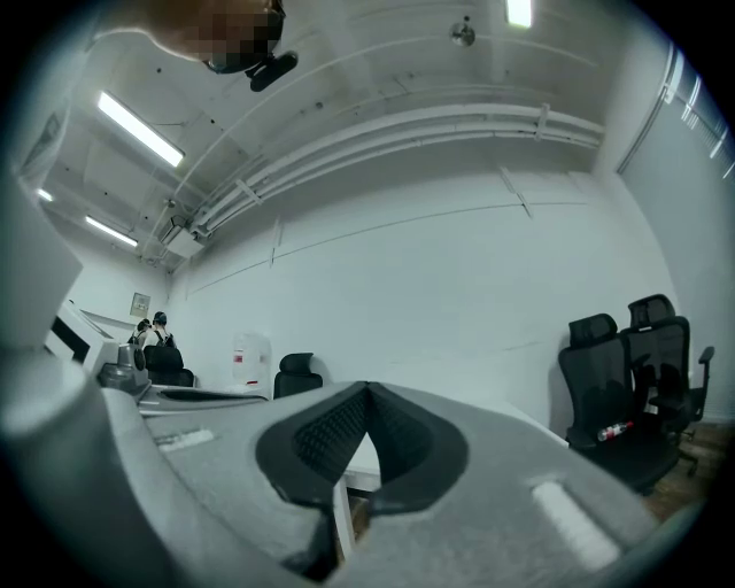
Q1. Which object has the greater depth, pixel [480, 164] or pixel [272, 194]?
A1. pixel [272, 194]

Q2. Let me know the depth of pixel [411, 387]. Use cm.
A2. 101

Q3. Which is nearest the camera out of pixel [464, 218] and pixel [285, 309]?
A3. pixel [464, 218]

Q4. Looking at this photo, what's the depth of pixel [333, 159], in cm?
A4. 133

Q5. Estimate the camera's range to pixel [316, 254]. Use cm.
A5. 158

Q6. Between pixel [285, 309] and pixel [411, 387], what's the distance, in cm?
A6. 124

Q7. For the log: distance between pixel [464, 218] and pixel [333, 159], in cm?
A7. 126

